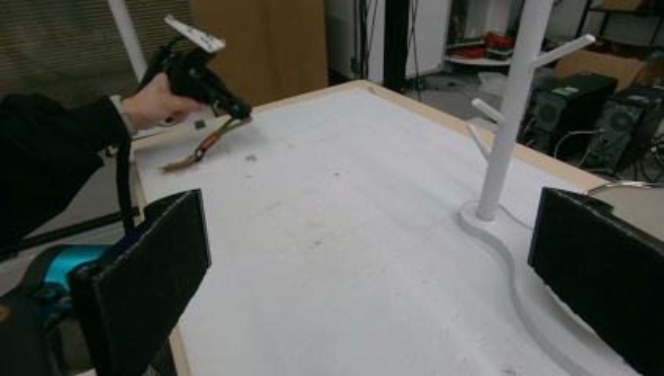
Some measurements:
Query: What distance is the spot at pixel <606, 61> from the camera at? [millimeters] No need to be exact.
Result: Approximately 2228 millimeters.
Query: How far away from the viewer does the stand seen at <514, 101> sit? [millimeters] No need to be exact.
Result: Depth: 315 millimeters.
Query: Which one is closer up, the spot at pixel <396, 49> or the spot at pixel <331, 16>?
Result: The spot at pixel <396, 49> is closer.
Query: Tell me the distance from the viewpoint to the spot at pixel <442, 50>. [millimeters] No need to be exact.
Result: Around 2556 millimeters.
